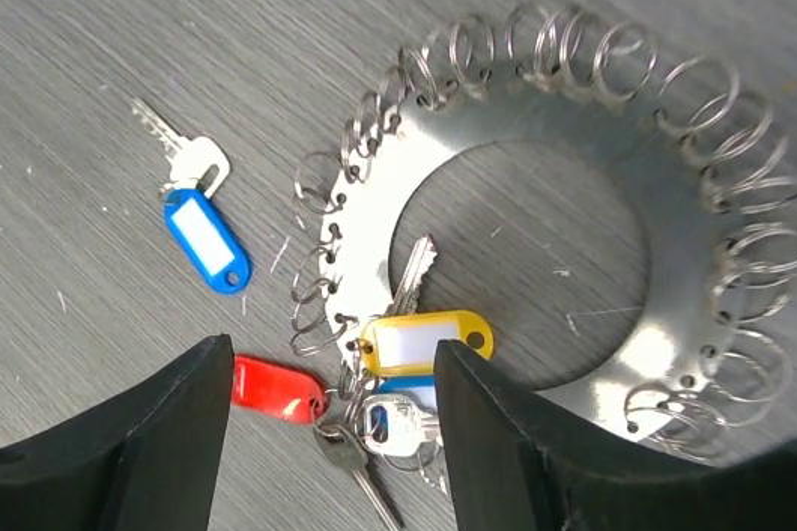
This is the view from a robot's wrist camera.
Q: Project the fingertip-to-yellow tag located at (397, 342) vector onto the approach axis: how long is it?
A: 36 millimeters
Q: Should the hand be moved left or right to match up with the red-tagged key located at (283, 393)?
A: left
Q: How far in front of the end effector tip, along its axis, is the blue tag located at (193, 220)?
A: 89 millimeters
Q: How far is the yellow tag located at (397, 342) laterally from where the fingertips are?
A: right by 22 millimeters
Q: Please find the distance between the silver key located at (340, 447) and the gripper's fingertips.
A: 99 millimeters
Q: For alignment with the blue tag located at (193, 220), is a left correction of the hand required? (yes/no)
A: yes
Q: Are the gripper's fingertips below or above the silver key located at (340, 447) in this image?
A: above
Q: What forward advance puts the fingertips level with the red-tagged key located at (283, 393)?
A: 35 millimeters
